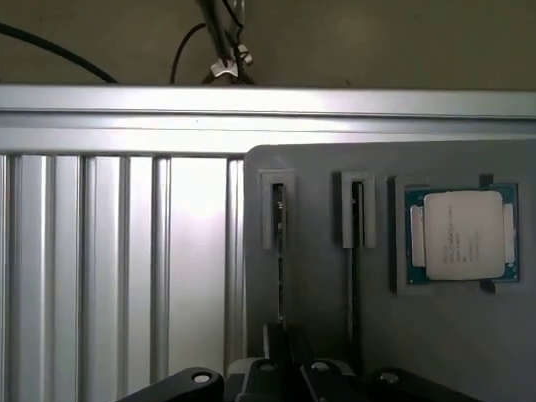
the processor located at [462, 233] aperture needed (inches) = 2
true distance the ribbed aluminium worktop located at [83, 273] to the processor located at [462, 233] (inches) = 8
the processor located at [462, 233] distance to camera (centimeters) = 19
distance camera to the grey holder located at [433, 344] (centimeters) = 20
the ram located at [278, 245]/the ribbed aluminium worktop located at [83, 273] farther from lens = ribbed aluminium worktop
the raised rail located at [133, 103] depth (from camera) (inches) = 8
